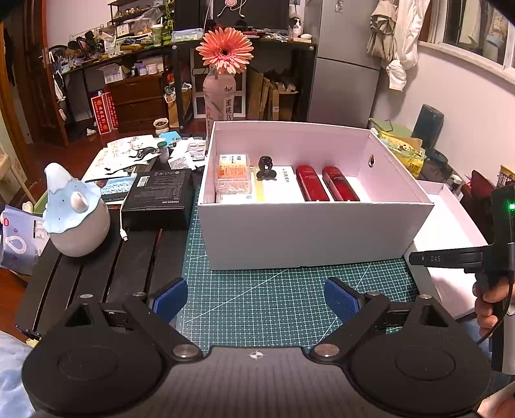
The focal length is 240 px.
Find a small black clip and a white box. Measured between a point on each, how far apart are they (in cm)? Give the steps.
Small black clip: pixel (265, 173), depth ≈ 39.5 cm
White box: pixel (258, 235), depth ≈ 25.8 cm
Gap in the image plane ≈ 9.9 cm
Depth gap = 39.5 − 25.8 = 13.7 cm
Distance = √(gap in the image plane² + depth gap²) = √(9.9² + 13.7²) = 16.9 cm
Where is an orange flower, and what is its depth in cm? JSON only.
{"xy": [226, 48], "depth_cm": 33.4}
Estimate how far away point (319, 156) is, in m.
0.424
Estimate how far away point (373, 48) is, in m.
1.122
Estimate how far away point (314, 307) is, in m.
0.271
